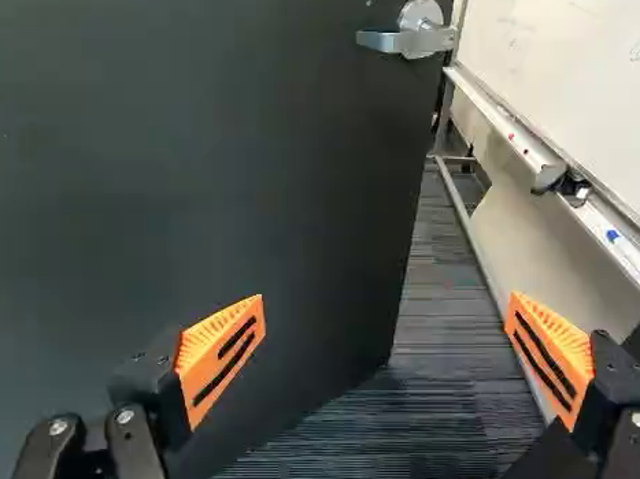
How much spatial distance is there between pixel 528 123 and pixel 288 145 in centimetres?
88.5

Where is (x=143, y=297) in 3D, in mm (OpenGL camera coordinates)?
(-258, -86, -542)

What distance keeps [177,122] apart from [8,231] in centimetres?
21.8

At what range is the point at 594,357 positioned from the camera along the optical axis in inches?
4.49

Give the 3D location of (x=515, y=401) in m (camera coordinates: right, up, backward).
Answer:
(0.633, -0.530, -0.980)

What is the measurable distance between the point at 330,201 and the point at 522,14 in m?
1.068

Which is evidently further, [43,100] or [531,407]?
[531,407]

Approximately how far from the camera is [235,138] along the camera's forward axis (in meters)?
0.460

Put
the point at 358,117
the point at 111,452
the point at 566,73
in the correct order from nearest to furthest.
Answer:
the point at 111,452 < the point at 358,117 < the point at 566,73

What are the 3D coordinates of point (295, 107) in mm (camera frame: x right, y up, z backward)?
(-33, 187, -466)

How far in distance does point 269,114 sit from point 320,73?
0.297 ft

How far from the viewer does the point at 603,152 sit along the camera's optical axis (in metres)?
0.659

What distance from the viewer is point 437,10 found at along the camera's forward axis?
0.452 m

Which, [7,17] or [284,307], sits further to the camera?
[284,307]

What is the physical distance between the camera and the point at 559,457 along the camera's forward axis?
13.41 inches

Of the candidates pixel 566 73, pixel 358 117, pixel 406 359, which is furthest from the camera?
pixel 406 359

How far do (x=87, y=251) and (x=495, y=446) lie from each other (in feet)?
3.560

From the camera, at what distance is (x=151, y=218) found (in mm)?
478

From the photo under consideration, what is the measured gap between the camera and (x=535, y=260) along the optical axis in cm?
108.0

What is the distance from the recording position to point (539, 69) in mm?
911

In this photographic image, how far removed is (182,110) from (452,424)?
1064mm

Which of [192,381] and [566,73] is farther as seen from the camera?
[566,73]

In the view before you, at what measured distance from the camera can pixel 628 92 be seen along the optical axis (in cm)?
58.3
